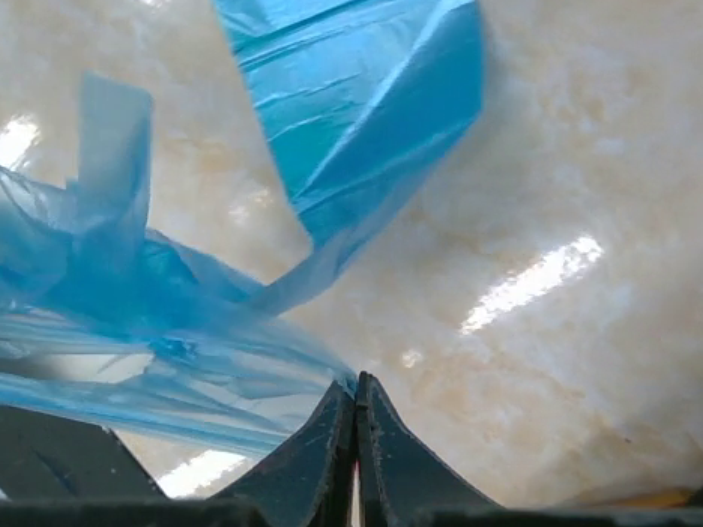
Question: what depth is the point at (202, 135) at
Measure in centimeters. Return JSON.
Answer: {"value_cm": 30.8}

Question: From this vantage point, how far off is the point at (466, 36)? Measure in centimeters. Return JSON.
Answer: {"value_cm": 26.1}

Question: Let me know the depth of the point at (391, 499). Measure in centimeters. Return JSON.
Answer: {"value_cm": 7.2}

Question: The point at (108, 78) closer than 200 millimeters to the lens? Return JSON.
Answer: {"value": false}

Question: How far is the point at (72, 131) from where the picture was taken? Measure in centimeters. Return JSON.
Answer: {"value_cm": 32.7}

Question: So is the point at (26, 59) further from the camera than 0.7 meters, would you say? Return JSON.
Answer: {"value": false}

